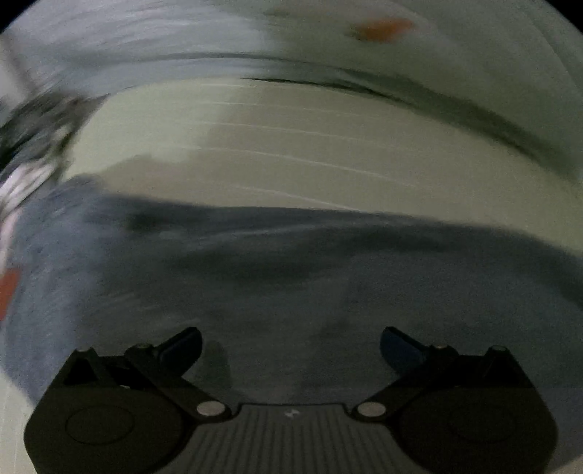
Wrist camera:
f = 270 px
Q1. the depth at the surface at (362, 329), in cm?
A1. 17.8 cm

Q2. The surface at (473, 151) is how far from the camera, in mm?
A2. 260 mm

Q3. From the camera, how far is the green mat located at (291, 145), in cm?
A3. 26.0 cm

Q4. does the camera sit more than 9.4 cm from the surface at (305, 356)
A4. yes

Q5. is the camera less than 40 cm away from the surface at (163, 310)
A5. yes

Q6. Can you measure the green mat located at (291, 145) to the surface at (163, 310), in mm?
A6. 197 mm

